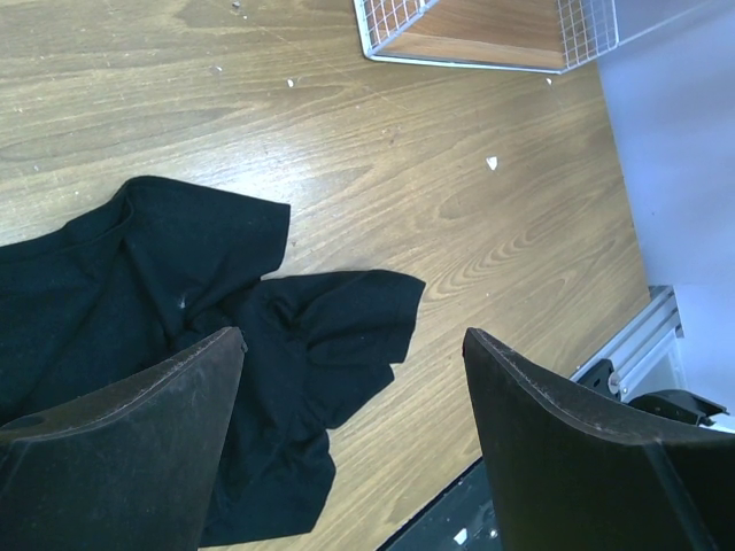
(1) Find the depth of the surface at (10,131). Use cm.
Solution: 26.7 centimetres, roughly.
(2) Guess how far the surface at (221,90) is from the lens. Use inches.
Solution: Looks like 13.3 inches.
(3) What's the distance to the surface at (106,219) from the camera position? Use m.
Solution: 0.273 metres or so.
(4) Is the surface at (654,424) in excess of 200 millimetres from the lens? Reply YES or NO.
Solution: NO
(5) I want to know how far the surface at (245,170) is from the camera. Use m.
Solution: About 0.346 metres.
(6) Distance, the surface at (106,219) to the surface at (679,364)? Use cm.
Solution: Best guess: 84.0 centimetres.
